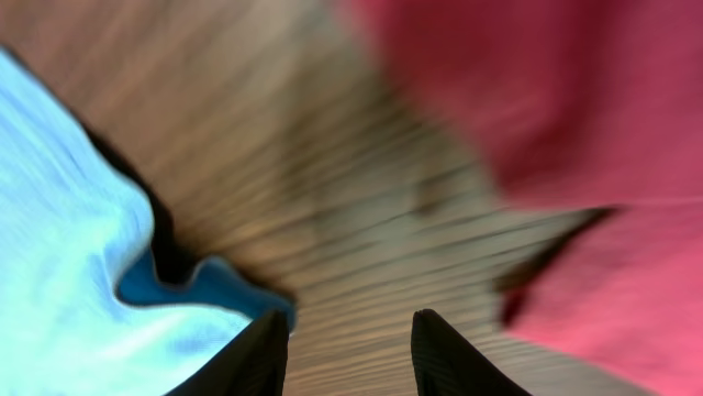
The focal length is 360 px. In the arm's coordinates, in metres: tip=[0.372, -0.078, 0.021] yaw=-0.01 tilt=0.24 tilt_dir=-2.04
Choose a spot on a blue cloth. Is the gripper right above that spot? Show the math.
Blue cloth: at (55, 257)
Going straight down, the gripper lands at: (357, 249)
Error right in the image ≈ -0.116 m
Error up in the image ≈ -0.015 m
Image right, in the arm's axes = (cos(yaw), sin(yaw)) = (cos(-0.01), sin(-0.01)) = (1.000, -0.010)
Image up, in the arm's axes = (-sin(yaw), cos(yaw)) = (0.010, 1.000)
Move = error right × image right + error up × image up = -0.116 × (1.000, -0.010) + (-0.015) × (0.010, 1.000) = (-0.116, -0.014) m
Target = tip + move = (0.372, -0.078) + (-0.116, -0.014) = (0.256, -0.092) m
Length of the move = √((-0.116)² + (-0.014)²) = 0.117 m
Lined up (within 0.02 m)? 0.117 ≥ 0.02, so no
